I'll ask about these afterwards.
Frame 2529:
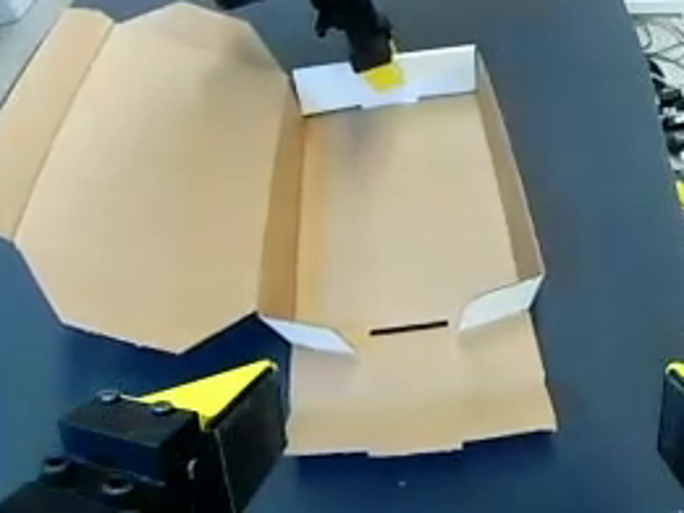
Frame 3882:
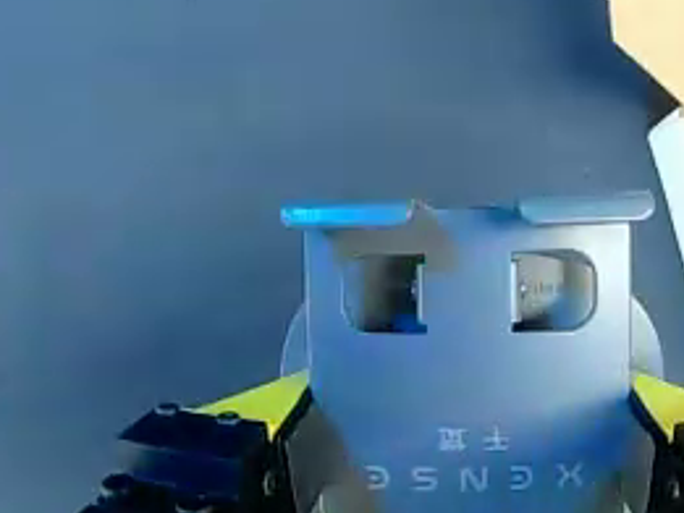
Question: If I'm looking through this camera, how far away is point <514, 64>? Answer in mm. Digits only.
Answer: 251

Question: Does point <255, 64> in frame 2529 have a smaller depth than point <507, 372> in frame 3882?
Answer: No.

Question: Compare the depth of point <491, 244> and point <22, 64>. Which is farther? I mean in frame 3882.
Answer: point <22, 64>

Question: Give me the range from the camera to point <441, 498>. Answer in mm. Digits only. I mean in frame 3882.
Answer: 98

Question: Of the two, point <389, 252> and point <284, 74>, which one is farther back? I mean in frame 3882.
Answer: point <284, 74>

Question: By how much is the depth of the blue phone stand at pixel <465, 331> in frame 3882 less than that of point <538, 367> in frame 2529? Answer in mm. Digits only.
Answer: 182

